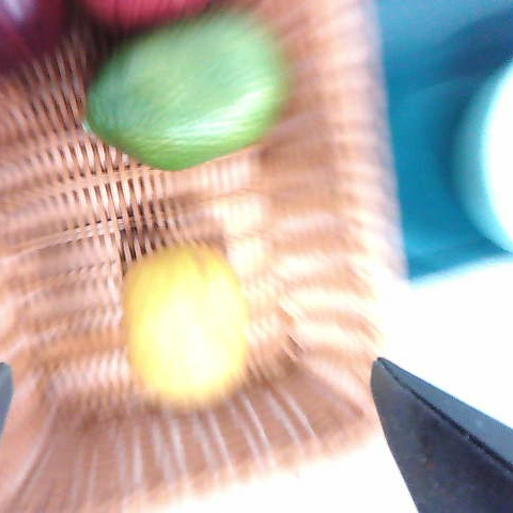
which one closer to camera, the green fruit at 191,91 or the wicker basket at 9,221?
the green fruit
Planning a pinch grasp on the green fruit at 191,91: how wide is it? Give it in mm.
59mm
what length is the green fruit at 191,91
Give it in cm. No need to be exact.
9cm
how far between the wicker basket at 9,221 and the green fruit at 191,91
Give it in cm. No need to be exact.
12cm
